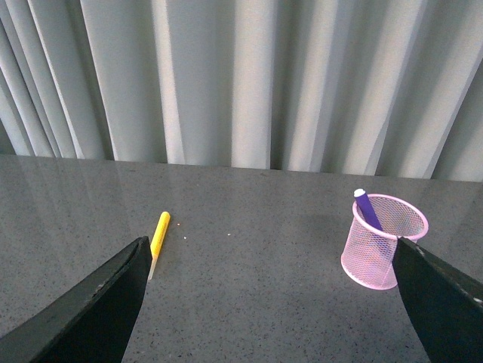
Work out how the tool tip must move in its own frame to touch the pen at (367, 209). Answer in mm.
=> 154 mm right / 150 mm down / 241 mm forward
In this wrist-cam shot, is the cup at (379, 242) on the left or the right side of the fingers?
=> right
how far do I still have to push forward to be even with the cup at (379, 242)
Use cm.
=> 19.8 cm
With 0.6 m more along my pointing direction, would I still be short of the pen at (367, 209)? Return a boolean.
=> false
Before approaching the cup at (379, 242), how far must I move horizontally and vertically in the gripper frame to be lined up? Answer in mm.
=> 156 mm right / 167 mm down
